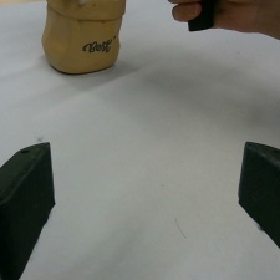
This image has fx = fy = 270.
Comparing the spot at pixel (159,136) and the spot at pixel (108,47), the more distant object is the spot at pixel (108,47).
The depth of the spot at pixel (252,45) is 45.4 cm.
Depth-wise, of the spot at pixel (212,208) and the spot at pixel (18,18), the nearer is the spot at pixel (212,208).
The direct distance between the spot at pixel (108,47) and the spot at pixel (252,45) works out to 28.3 cm.
The spot at pixel (159,136) and the spot at pixel (112,80) are 9.4 cm apart.
From the viewpoint of this photo, the spot at pixel (112,80) is 29.4 cm away.
